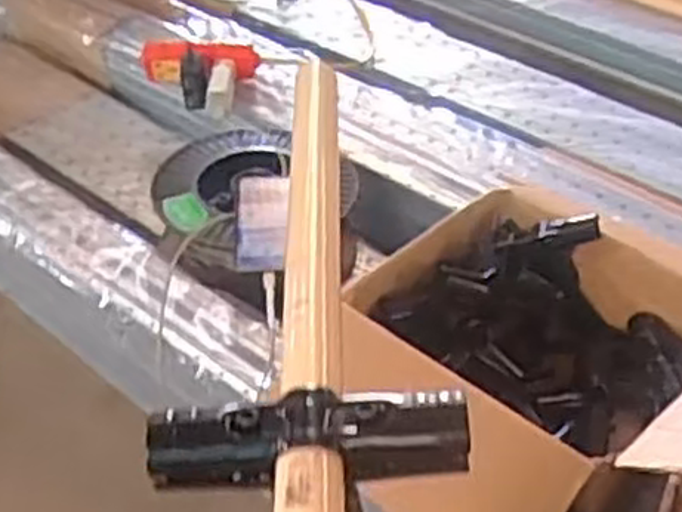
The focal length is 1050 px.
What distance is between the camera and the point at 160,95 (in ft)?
5.077

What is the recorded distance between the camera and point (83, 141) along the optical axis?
145.6 cm

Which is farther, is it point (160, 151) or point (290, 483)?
point (160, 151)

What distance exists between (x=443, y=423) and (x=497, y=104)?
120.2cm

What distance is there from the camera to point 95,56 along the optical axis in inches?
62.40

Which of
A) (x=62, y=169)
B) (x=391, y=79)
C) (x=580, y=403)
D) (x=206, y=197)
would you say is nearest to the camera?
(x=580, y=403)

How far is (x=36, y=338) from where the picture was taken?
4.246ft

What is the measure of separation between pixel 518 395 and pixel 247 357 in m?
0.276

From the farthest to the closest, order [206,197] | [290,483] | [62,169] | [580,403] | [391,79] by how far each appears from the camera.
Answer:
[391,79] > [62,169] > [206,197] > [580,403] > [290,483]

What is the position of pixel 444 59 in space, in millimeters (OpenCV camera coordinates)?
(163, -308, 1646)

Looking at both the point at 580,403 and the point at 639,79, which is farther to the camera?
the point at 639,79

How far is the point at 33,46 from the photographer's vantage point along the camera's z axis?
1649 mm

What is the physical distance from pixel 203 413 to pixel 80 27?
4.133ft

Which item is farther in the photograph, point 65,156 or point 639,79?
point 639,79

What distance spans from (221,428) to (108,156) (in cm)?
106.4

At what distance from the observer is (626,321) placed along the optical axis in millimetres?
1120

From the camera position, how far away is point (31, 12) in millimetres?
1621

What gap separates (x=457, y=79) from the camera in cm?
161.5

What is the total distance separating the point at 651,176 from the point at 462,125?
11.06 inches

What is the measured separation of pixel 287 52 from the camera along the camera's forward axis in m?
1.639

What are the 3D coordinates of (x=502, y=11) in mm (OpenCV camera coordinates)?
(285, -433, 1845)

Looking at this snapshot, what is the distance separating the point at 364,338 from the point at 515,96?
0.710 meters

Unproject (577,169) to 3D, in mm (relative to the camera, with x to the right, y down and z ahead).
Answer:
(324, -119, 1426)
